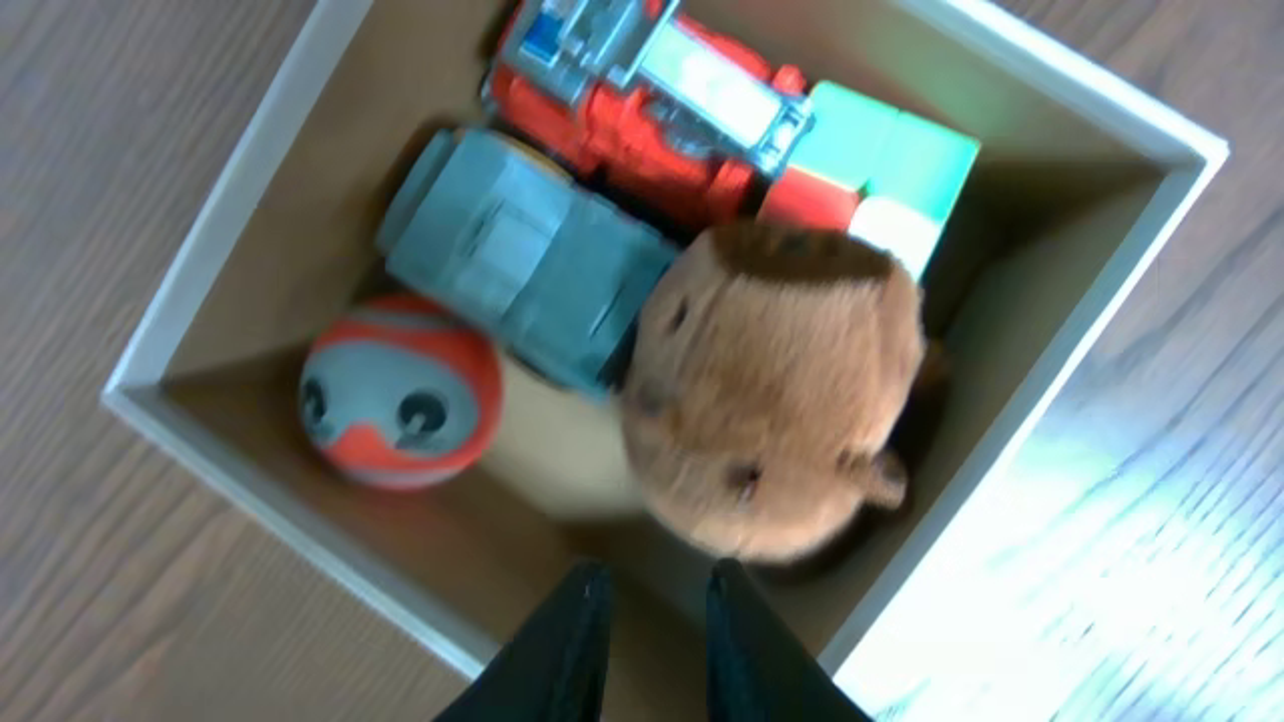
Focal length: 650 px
Query: Measure the width of the brown plush near (x=777, y=357) from the image. Answer in inches. Leave out the unit.
Result: 2.4
Query: Order the red toy car near (x=604, y=137) and the brown plush near (x=777, y=357) by distance to the camera: which is closest?
Result: brown plush
